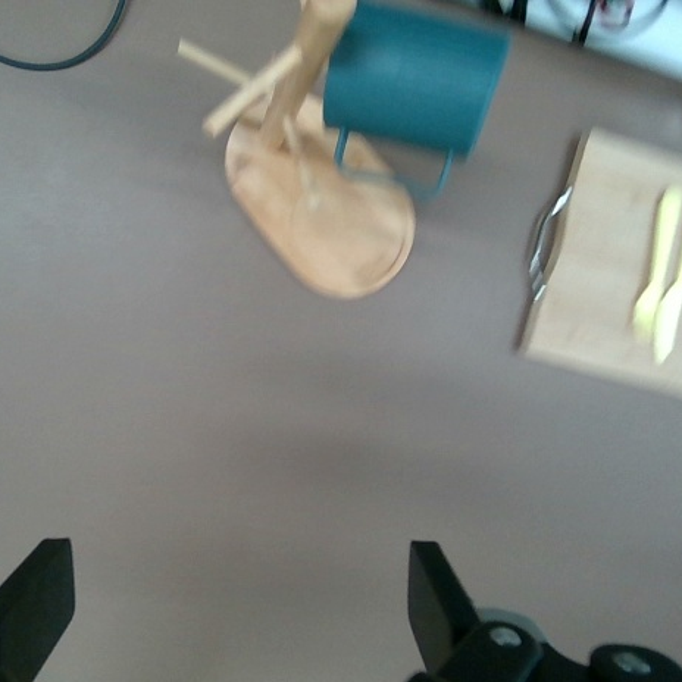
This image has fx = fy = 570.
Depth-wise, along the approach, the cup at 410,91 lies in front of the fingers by 18.6 cm.
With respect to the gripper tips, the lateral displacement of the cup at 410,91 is 8.8 cm right.
